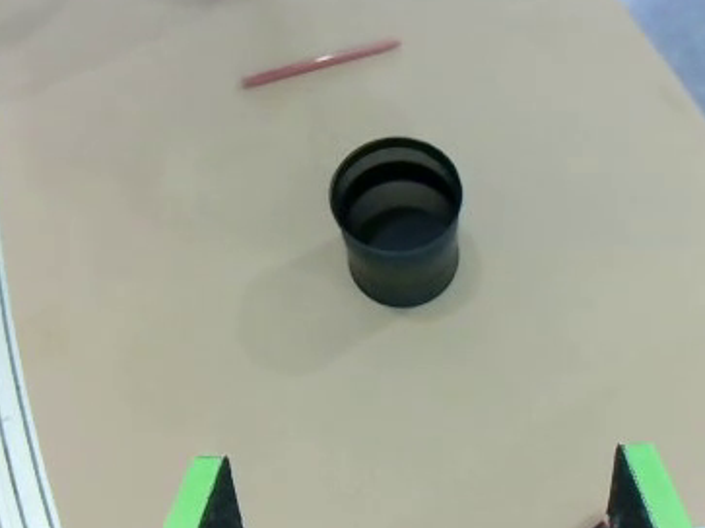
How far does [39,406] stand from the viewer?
509 millimetres

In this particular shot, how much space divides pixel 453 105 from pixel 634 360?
252 mm

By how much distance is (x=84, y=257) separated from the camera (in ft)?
1.821

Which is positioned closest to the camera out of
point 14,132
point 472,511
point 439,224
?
point 472,511

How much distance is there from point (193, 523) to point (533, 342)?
401mm

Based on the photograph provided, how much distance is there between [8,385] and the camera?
0.660 m

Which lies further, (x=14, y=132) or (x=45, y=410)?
(x=14, y=132)

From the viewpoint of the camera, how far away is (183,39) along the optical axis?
2.084 feet

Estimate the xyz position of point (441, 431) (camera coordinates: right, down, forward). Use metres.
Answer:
(0.060, 0.115, 0.470)

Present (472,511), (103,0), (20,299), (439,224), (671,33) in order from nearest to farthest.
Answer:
1. (472,511)
2. (439,224)
3. (20,299)
4. (103,0)
5. (671,33)

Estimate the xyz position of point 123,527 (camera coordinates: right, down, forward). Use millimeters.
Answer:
(-167, 187, 466)

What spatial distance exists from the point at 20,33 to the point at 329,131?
1.234 ft

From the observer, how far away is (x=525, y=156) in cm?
54.5

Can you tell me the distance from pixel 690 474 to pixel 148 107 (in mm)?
534

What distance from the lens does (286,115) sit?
0.585 m

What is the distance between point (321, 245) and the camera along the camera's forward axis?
53.5cm

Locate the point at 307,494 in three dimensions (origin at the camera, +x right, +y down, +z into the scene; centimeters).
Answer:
(-3.2, 15.6, 46.3)

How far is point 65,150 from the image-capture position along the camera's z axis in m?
0.600

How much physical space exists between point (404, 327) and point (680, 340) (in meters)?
0.203

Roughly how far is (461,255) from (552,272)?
0.069 meters

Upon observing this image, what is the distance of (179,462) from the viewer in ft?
1.578

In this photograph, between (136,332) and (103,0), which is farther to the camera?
(103,0)

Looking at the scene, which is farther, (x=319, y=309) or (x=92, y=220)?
(x=92, y=220)
